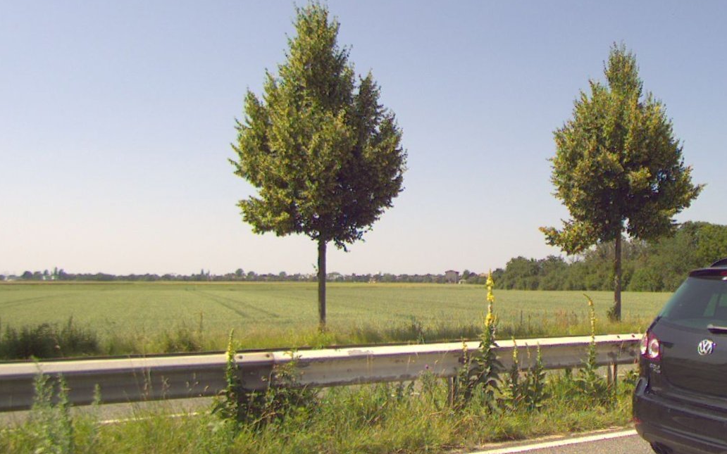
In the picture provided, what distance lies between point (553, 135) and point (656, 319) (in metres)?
24.2

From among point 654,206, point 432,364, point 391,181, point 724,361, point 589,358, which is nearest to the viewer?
point 724,361

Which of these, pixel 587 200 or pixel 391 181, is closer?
pixel 391 181

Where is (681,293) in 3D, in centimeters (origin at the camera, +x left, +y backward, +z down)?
(-199, -412, 40)

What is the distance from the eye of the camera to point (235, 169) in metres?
21.4

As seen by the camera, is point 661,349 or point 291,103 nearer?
point 661,349

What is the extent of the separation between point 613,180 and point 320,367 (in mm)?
22494

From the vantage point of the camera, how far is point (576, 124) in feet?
89.5

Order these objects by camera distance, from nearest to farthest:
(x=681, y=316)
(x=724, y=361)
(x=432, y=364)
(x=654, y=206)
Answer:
(x=724, y=361) → (x=681, y=316) → (x=432, y=364) → (x=654, y=206)

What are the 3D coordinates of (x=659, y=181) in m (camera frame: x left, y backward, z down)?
(-11.24, -25.32, -1.71)

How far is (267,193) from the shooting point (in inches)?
783

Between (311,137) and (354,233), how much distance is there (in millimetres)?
3462

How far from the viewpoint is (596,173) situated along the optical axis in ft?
84.9

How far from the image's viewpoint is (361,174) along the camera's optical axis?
2127 centimetres

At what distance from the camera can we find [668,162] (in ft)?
85.7

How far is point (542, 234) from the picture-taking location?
26.4 metres

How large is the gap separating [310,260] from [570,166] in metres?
10.6

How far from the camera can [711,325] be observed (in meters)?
3.90

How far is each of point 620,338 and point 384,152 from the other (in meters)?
17.2

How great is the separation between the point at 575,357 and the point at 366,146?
48.4 feet

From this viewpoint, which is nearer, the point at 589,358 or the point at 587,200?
the point at 589,358

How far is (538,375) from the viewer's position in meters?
7.62

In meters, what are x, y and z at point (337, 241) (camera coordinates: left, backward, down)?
(0.77, -21.55, 0.43)
